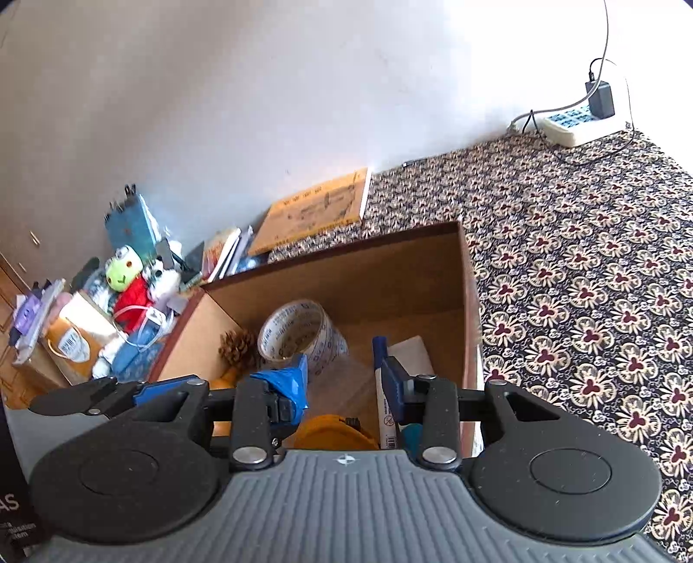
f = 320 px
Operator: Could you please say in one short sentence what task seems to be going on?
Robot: The gripper seems to be picking items from, or placing them into, an open box.
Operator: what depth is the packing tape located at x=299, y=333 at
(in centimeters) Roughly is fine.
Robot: 38
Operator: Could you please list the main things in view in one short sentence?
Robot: There is an open box holding a roll of tape, a pine cone and a marker, with plush toys, books, a power strip and a patterned cloth around it.
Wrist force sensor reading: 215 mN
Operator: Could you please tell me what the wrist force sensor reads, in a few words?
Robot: It reads 215 mN.
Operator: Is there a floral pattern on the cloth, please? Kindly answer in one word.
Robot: Yes
